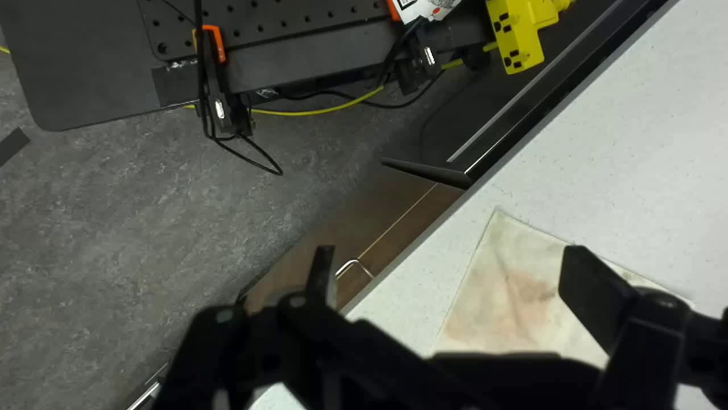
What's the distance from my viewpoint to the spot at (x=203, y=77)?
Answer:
42.7 centimetres.
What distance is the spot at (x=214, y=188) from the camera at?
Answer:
135.5 centimetres.
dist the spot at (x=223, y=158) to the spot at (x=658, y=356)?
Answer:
136.8 centimetres.
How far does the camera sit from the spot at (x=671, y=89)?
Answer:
49.0 centimetres.
